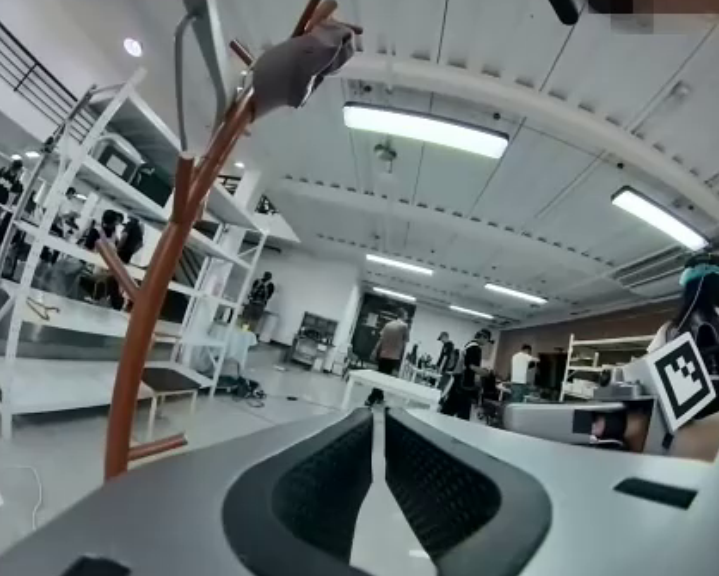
Operator: How much distance lies between the surface at (604, 174) and the surface at (405, 391), point to point? No need to be exact.
Robot: 2.6 m
Operator: Nearer to camera: the surface at (523, 281), or the surface at (451, 157)?
Robot: The surface at (451, 157)
Operator: How far is the surface at (377, 147) from where the picture was taken? No need to be exact.
Robot: 1.9 m
Operator: what is the distance from camera to the surface at (405, 391) minus the distance to the surface at (394, 45)
No need to be exact.
Robot: 0.7 m
Operator: Report the depth value at the surface at (604, 174). No need to be exact.
Robot: 1.6 m
Operator: Compute the depth of the surface at (363, 324) in camera coordinates. No need to be exact.
Robot: 5.2 m
